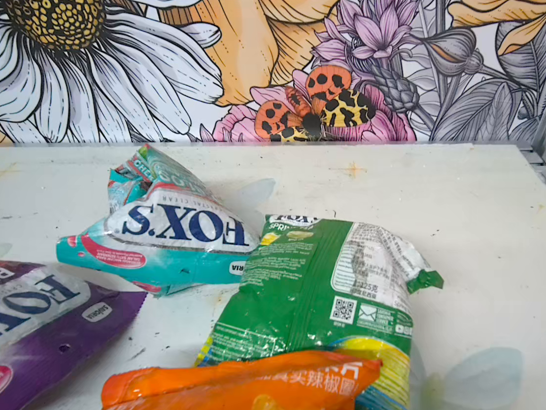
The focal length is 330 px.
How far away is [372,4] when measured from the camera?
1.176 feet

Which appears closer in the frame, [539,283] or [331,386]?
[331,386]

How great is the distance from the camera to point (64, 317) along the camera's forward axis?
217 millimetres

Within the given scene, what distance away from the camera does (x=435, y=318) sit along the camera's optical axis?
0.208 meters

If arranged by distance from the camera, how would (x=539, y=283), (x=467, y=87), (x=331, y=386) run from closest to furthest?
1. (x=331, y=386)
2. (x=539, y=283)
3. (x=467, y=87)

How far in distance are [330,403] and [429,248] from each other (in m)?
0.182

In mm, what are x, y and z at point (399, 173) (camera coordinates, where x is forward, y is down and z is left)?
(345, -31, -137)

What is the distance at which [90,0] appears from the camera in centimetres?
40.9

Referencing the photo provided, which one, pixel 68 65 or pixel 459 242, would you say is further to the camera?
pixel 68 65

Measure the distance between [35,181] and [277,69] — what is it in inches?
10.90

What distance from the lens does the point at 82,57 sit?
44.5 cm

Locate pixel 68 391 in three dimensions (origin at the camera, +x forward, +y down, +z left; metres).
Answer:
(0.217, 0.106, 0.120)

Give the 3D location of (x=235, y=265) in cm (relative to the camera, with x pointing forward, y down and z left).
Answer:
(23.9, 4.1, 2.4)

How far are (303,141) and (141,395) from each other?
0.357 meters

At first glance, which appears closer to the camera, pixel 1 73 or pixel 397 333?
pixel 397 333

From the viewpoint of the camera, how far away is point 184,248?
0.226 m

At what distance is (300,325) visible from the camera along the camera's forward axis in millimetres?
162

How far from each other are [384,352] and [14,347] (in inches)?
7.25

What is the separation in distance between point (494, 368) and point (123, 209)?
24.5cm

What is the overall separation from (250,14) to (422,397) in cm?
37.6

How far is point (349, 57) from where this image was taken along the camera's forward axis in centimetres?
39.1

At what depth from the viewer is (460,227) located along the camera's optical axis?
0.272 meters

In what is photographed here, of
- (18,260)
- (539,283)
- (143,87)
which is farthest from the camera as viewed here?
(143,87)
